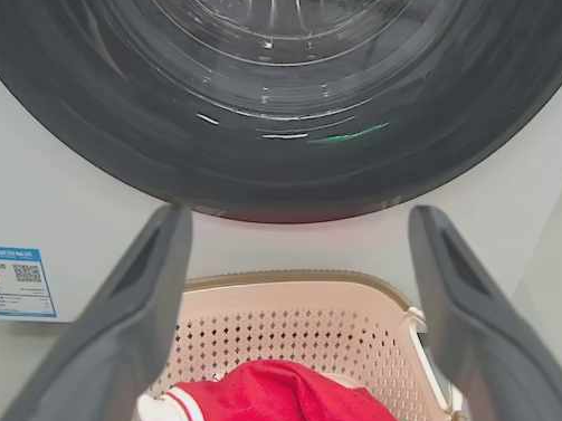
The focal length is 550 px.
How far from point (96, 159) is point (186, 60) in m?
0.11

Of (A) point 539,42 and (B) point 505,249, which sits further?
(B) point 505,249

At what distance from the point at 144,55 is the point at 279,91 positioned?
0.12 meters

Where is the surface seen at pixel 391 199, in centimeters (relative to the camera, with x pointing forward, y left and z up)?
(46.8, -9.6, 0.9)

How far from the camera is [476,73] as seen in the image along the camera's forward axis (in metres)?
0.41

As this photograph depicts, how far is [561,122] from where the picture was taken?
470 millimetres

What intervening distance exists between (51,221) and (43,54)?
7.29 inches

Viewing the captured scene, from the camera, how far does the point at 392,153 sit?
1.460 ft

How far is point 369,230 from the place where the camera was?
540 millimetres

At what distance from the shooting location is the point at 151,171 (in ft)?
1.50

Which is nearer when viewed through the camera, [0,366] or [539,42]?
[539,42]

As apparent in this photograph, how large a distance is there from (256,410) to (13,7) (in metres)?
0.37

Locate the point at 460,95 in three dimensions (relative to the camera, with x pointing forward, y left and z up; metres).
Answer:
(0.416, -0.142, 0.090)

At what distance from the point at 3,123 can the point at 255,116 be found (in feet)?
0.69

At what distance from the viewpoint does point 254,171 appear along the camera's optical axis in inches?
18.05

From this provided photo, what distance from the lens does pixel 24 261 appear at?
562 mm

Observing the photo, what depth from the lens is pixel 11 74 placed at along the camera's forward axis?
406 mm

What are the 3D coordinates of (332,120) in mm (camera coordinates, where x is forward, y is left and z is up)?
(454, -44, 76)

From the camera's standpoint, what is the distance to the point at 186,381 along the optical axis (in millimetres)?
567

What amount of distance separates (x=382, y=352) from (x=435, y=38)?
0.31 m

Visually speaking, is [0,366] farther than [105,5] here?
Yes
